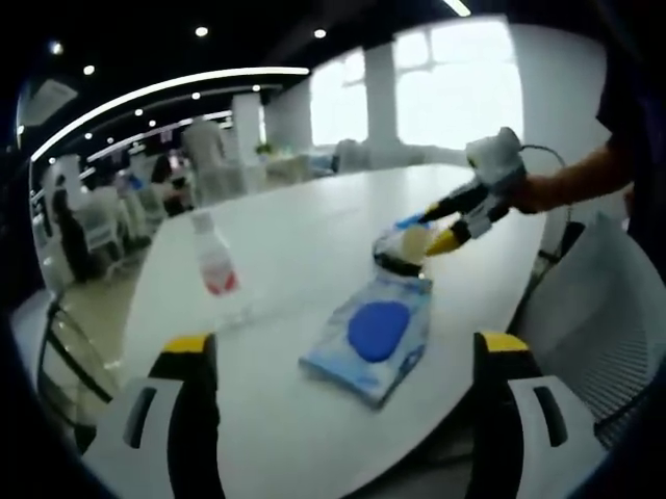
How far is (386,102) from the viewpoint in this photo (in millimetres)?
2745

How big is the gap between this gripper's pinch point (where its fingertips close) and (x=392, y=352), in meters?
0.160

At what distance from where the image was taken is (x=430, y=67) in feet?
6.485

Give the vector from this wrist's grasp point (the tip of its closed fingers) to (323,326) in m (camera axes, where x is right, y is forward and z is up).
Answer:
(-0.025, 0.176, -0.067)

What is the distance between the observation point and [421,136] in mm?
2574

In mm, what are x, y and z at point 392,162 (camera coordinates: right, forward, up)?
(440, 1792, 714)

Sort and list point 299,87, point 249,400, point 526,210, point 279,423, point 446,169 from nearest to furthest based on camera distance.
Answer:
point 279,423 < point 249,400 < point 526,210 < point 446,169 < point 299,87

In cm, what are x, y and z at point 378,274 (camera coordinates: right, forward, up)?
(6.7, 40.7, -5.6)

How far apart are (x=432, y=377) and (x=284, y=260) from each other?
0.372 m

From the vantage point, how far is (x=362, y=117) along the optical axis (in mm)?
3331

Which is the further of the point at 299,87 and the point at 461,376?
the point at 299,87

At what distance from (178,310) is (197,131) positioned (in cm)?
251.5

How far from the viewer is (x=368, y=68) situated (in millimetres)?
2656

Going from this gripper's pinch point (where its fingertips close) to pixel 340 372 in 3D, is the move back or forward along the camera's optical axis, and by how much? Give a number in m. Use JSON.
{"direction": "forward", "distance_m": 0.092}

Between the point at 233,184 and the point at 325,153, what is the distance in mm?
1740

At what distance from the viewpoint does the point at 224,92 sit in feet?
12.305

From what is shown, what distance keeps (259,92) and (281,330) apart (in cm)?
675.5

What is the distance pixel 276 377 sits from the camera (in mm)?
222

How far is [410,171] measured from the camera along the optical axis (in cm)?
153.3

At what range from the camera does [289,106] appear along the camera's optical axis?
4790 mm

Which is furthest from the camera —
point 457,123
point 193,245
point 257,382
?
point 457,123

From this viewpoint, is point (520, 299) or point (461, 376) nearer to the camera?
point (461, 376)

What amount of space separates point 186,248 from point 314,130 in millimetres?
4658

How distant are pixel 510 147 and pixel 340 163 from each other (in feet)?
8.136

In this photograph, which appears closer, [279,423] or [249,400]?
[279,423]

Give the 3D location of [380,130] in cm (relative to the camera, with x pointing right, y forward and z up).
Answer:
(58.8, 304.7, 176.4)

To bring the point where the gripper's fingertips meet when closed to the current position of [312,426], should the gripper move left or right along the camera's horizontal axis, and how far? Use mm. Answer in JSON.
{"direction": "left", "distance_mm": 27}
